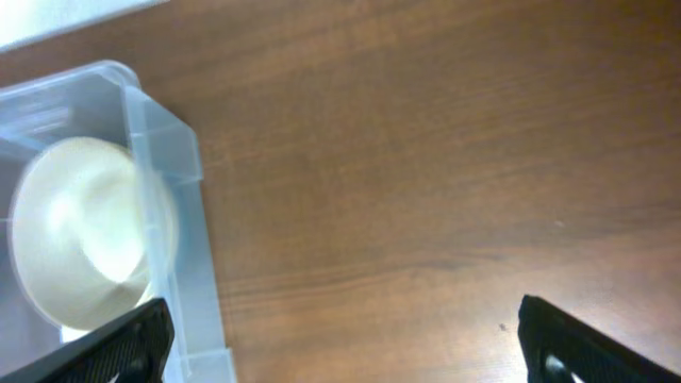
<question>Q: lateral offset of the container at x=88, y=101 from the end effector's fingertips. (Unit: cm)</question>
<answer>25.3 cm to the left</answer>
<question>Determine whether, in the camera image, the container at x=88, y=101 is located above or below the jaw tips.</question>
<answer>above</answer>
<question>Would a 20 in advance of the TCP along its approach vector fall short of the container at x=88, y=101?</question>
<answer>no</answer>
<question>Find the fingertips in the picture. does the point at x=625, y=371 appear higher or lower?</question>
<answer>lower</answer>
